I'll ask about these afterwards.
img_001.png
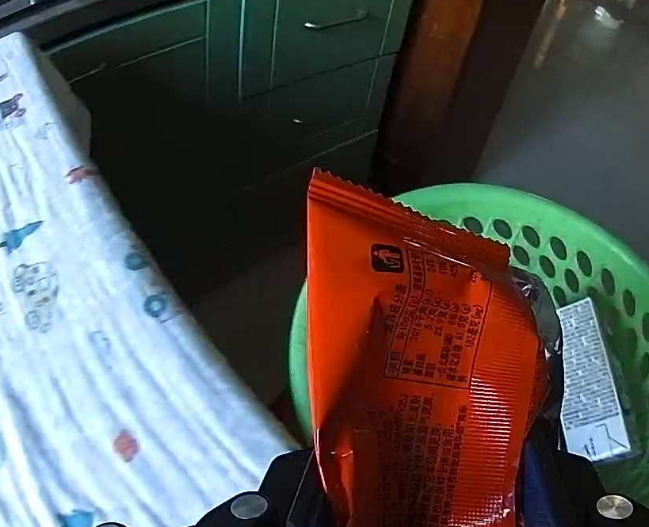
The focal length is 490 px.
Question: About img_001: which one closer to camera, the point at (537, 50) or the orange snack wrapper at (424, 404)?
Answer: Should be the orange snack wrapper at (424, 404).

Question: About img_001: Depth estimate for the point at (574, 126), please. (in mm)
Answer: Maybe 1847 millimetres.

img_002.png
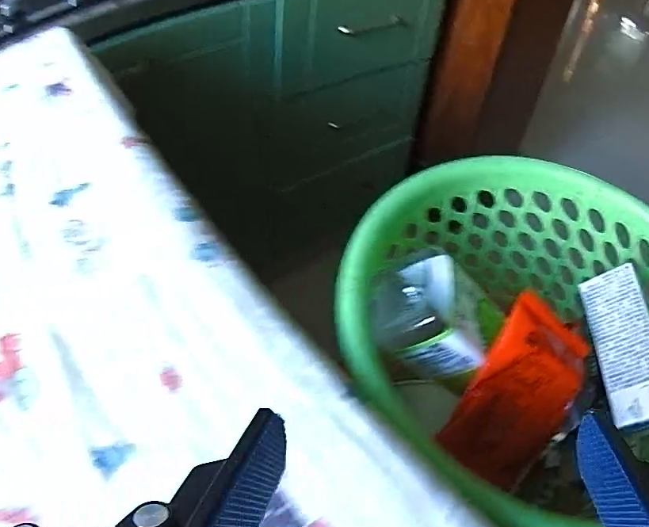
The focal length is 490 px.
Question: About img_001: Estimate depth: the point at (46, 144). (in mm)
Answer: About 302 millimetres from the camera.

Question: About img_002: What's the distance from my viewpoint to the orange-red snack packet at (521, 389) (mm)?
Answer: 247 millimetres.

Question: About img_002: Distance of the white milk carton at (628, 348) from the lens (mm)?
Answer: The camera is 259 millimetres from the white milk carton at (628, 348).

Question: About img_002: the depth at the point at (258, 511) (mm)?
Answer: The camera is 95 millimetres from the point at (258, 511).

